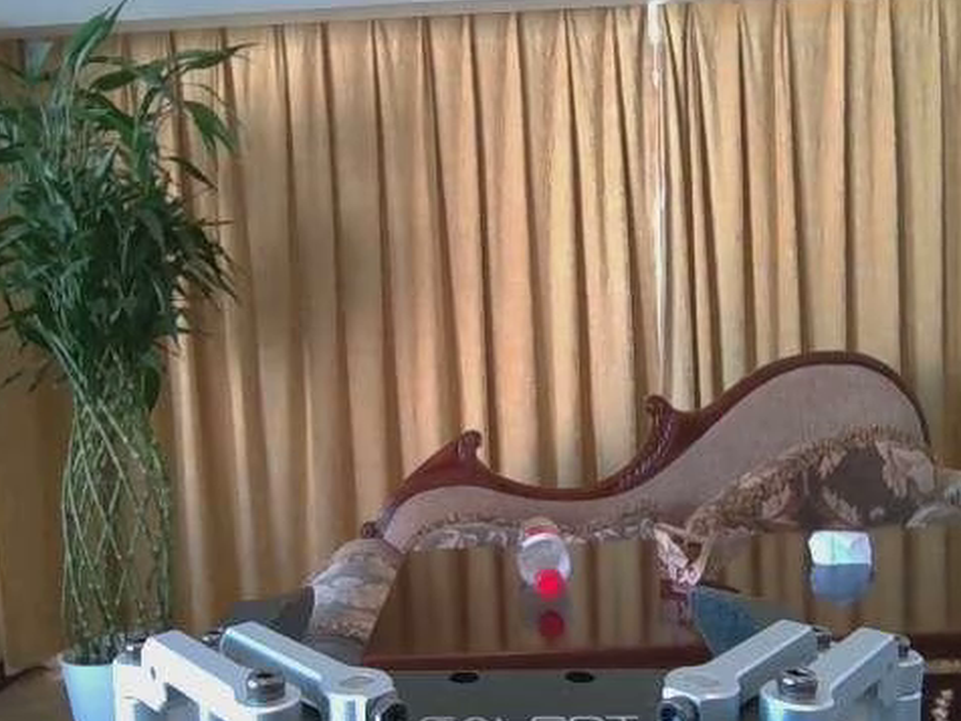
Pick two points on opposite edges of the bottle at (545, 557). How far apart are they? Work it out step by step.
Real size ≈ 6.6 cm
Endpoints: (517, 557), (568, 557)
Size in the image = 568 - 517 = 51 px
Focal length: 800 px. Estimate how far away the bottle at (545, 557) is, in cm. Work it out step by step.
Depth = focal length × real size / size in the image = 800 × 6.6 / 51 = 103.5 cm
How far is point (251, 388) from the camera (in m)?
2.92
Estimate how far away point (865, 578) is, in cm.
94.3
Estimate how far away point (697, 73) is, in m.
2.87
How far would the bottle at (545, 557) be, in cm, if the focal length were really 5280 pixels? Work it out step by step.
Depth = focal length × real size / size in the image = 5280 × 6.6 / 51 = 683.3 cm
